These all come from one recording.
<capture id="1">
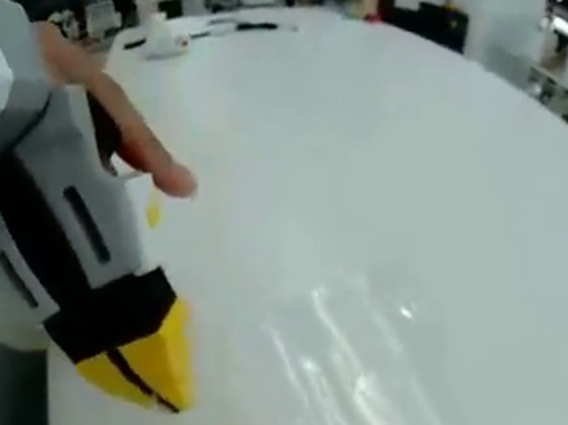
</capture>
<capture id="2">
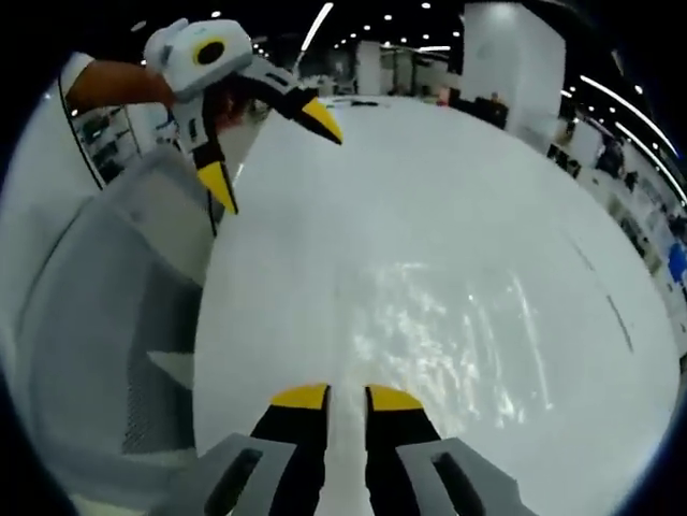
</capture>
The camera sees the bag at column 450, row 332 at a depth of 18.0 centimetres.
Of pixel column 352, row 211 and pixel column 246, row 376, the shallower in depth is pixel column 246, row 376.
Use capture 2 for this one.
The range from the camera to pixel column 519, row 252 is 24.1 centimetres.
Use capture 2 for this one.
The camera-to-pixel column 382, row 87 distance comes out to 388.2 centimetres.
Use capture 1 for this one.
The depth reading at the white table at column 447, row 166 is 41.2 centimetres.
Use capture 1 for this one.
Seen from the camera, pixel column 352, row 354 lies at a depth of 21.4 centimetres.
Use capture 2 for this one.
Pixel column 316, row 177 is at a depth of 36.4 centimetres.
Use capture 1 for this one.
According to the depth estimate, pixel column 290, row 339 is 22.1 centimetres from the camera.
